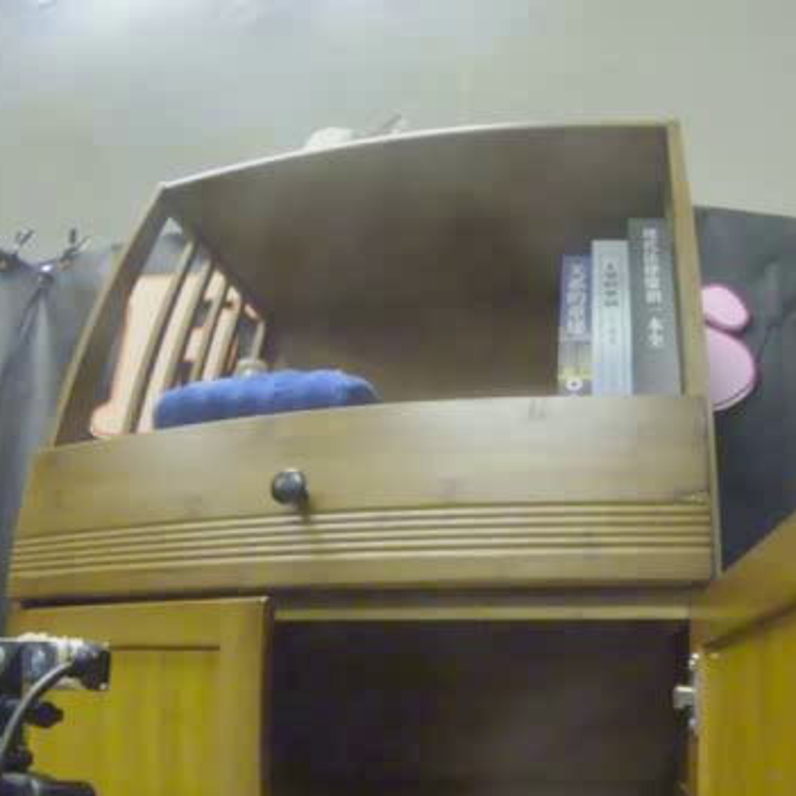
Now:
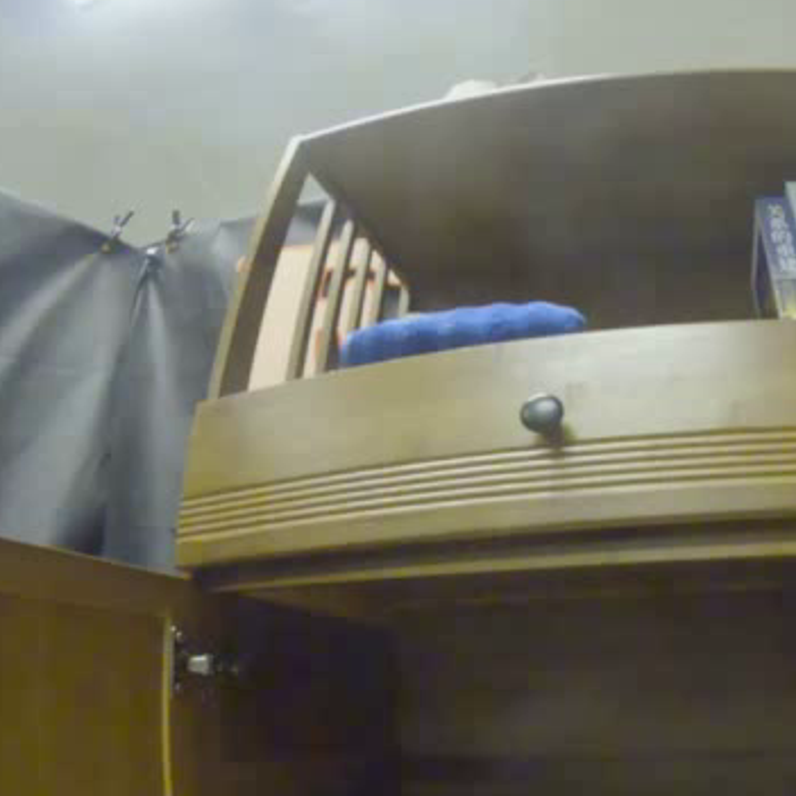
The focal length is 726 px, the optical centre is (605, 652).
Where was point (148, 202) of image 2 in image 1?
[51, 220]
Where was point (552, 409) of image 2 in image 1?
[298, 482]
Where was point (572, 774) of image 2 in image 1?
[367, 793]
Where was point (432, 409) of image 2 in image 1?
[213, 473]
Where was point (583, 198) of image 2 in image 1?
[423, 246]
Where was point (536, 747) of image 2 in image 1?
[335, 766]
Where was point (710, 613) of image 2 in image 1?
[497, 650]
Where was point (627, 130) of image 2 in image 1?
[462, 184]
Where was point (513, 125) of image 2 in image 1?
[357, 178]
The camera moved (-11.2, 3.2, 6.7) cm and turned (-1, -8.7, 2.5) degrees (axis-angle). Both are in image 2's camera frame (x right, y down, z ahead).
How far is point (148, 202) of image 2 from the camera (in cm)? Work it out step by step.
In image 1: (51, 220)
Lens distortion: too large to triangulate
Depth ≈ 89.8 cm
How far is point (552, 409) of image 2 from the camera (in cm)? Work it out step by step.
In image 1: (298, 482)
Lens distortion: too large to triangulate
Depth ≈ 40.9 cm
